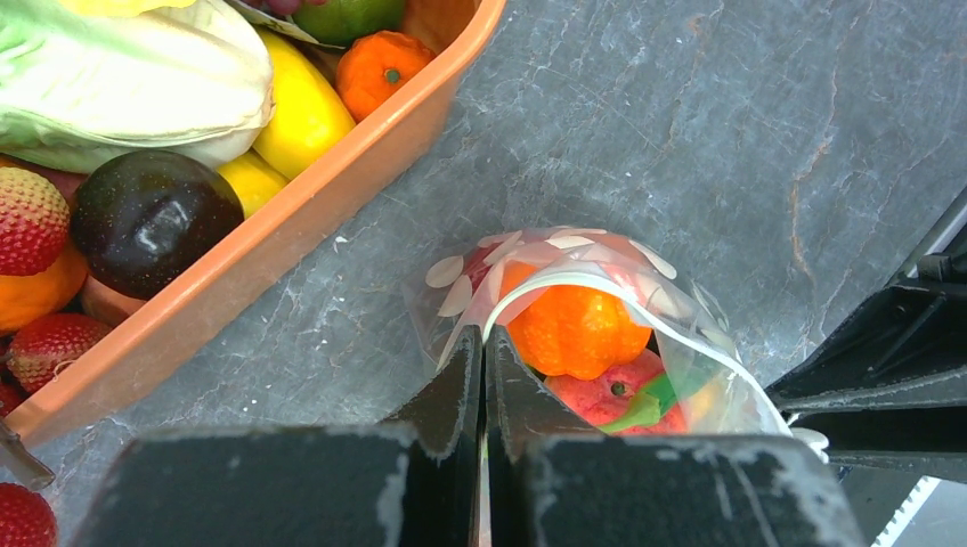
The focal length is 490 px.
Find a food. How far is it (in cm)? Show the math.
Pixel: (159, 207)
Endpoints: (89, 262), (204, 167)
Apparent size = √((204 - 89)² + (262 - 167)²) = 149 px
Physical size ≈ 5.6 cm
Depth = focal length × physical size / apparent size = 490 × 5.6 / 149 = 18.4 cm
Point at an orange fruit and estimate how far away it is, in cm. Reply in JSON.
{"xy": [34, 295], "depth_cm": 19.9}
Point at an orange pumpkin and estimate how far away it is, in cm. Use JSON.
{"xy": [575, 333], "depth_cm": 21.6}
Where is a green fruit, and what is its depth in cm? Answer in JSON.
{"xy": [336, 22], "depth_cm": 28.1}
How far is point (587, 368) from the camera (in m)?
0.220
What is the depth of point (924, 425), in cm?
19.5
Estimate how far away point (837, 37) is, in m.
0.420
